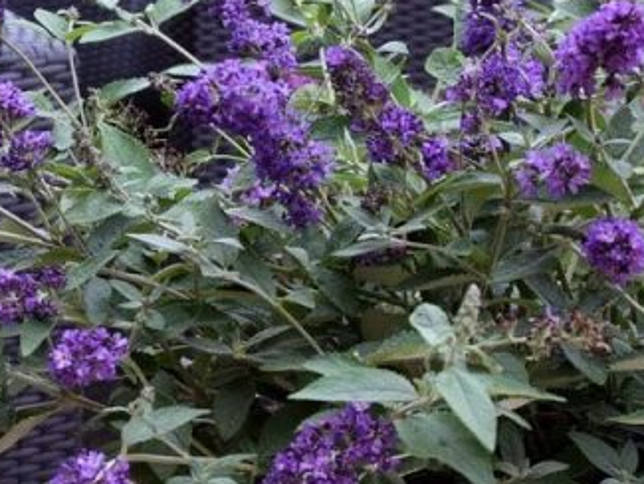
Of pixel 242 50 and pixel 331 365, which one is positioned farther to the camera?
pixel 242 50

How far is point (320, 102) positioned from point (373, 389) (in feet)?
1.06

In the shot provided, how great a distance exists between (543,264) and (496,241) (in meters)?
0.03

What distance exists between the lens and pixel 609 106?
1085 mm

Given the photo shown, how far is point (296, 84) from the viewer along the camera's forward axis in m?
1.18

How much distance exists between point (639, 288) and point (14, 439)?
36cm

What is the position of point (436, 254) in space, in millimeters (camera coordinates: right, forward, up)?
(62, 964, -7)

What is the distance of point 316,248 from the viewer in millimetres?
955

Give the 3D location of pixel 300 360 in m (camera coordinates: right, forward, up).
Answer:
(-0.01, 0.95, -0.06)

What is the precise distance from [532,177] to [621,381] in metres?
0.18

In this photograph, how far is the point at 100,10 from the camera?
8.97ft

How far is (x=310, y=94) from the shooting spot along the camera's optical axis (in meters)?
1.13

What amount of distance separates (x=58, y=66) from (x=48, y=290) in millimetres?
640

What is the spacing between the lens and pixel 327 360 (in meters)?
0.85

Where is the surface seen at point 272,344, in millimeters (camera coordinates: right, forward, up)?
(-28, 1011, -58)

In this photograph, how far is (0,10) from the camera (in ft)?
3.54

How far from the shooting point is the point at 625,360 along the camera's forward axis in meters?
0.93

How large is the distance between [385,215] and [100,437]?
1.11 ft

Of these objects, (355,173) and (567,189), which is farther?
(355,173)

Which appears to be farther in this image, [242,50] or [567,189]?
[242,50]

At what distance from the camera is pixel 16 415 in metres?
1.01
